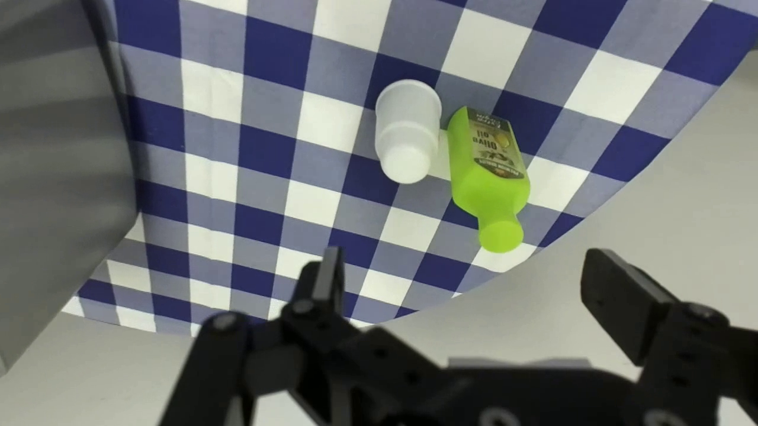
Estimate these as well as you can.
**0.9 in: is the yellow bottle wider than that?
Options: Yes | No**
Yes

